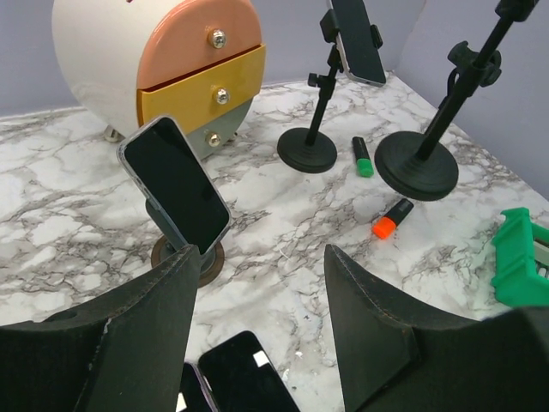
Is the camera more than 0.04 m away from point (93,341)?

yes

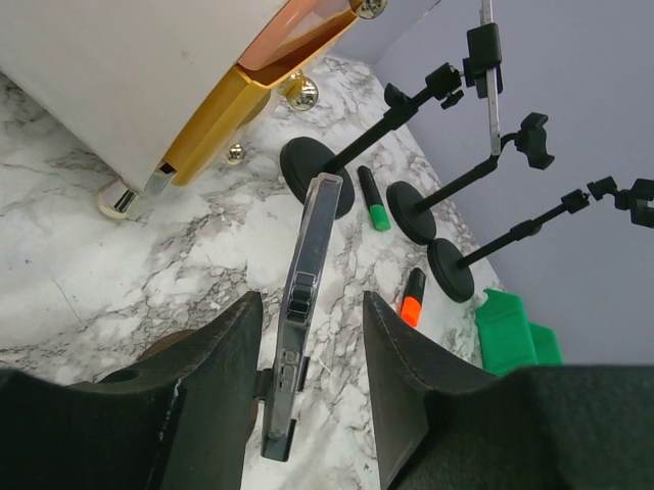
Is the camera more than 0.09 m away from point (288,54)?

yes

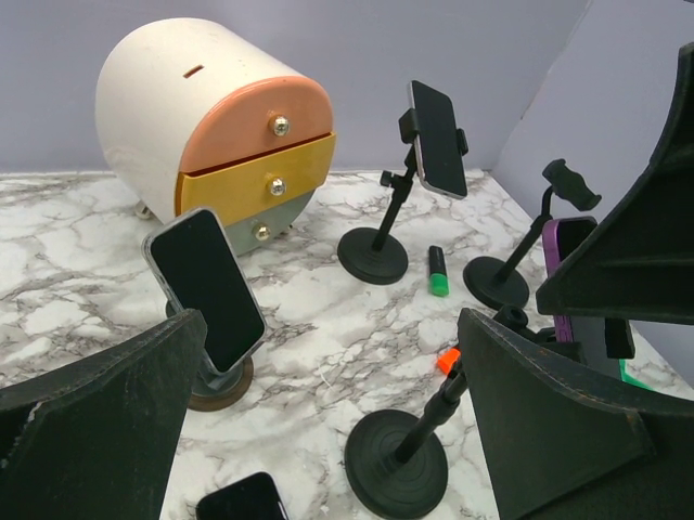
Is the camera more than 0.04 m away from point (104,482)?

yes

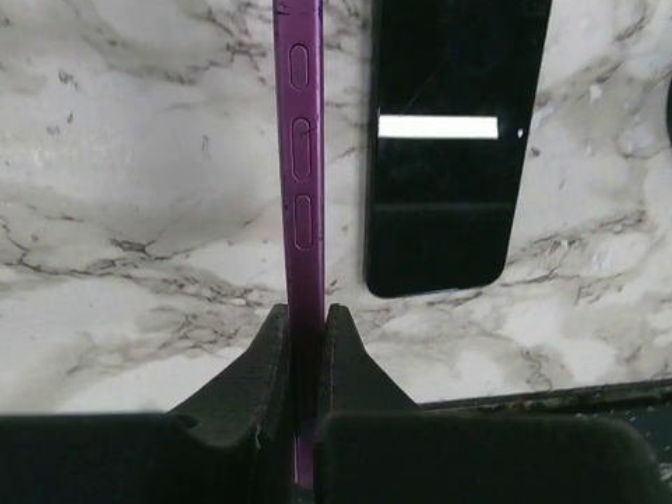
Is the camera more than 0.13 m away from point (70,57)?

yes

